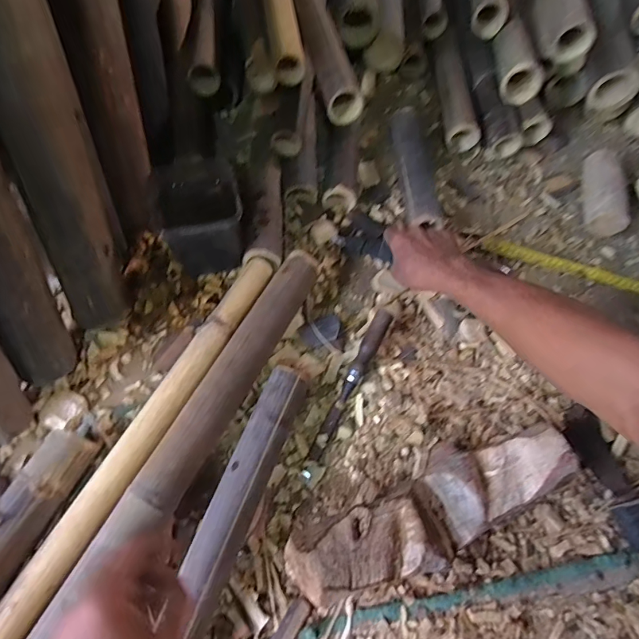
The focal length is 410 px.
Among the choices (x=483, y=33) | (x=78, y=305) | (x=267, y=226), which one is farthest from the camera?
(x=483, y=33)

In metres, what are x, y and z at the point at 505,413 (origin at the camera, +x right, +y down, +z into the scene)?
(0.247, 0.125, 0.541)

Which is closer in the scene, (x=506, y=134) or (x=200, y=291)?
(x=200, y=291)

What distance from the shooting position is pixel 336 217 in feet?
2.17

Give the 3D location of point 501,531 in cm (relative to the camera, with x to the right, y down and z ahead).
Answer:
(21.4, 24.9, 47.9)

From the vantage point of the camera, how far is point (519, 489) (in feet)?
1.47

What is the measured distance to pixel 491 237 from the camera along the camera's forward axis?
664 millimetres

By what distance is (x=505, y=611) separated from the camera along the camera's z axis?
0.44 m

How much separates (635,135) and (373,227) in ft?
1.89

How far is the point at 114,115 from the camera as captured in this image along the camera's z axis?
518mm

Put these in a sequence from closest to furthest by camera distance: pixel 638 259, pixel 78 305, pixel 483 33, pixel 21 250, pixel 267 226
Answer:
1. pixel 21 250
2. pixel 78 305
3. pixel 267 226
4. pixel 638 259
5. pixel 483 33

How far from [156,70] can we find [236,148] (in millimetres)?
171

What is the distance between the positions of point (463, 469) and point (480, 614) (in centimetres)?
15.2

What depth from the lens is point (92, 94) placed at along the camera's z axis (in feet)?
1.63

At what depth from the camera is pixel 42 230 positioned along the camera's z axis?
457 millimetres

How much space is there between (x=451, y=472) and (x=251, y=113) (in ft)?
2.33

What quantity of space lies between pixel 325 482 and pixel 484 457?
190mm

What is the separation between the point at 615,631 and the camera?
438 mm

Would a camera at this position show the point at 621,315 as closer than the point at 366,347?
No

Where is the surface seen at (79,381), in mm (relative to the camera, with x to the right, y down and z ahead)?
(-313, 81, 531)

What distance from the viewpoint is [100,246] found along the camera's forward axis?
0.48 metres

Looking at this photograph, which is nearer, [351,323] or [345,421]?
[345,421]

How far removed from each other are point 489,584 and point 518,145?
27.55 inches
